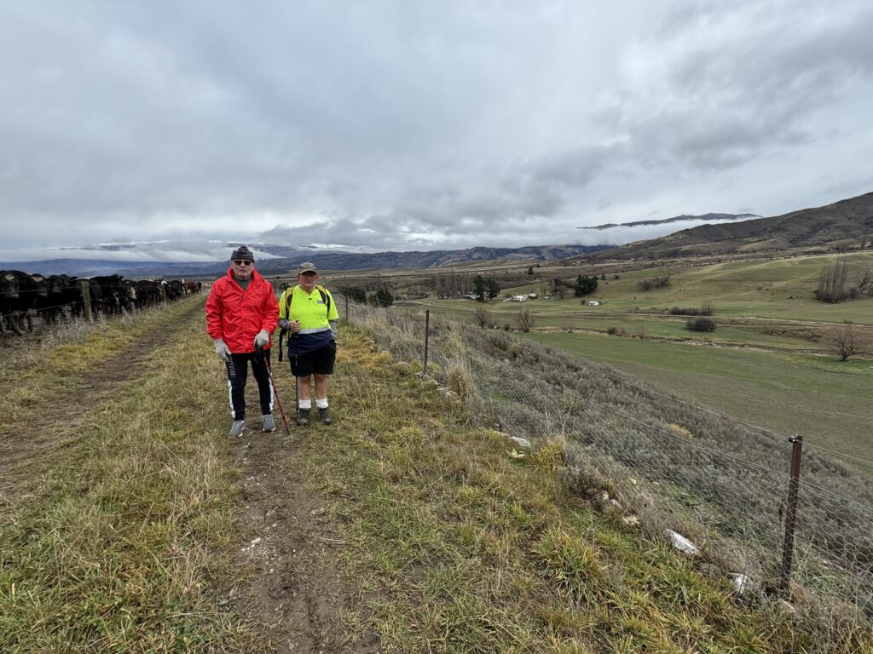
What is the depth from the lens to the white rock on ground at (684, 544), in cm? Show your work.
Opposite edges: (666, 534), (699, 553)
True span parallel to the image plane: about 29.7 cm
Span in the image = sqrt((699 - 666)^2 + (553 - 534)^2) = 38 px
Focal length: about 360 px
Distance = focal length * true span / span in the image = 360 * 29.7 / 38 = 281.4 cm
